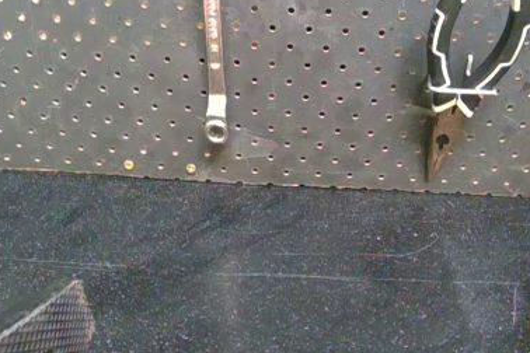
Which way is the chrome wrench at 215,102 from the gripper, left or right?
left
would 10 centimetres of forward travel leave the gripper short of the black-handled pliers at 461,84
yep
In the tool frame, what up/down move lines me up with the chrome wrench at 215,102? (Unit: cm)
down 6
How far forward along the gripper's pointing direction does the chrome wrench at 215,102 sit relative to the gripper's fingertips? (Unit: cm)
24
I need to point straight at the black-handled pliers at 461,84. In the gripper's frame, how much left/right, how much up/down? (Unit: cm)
right 10 / down 3
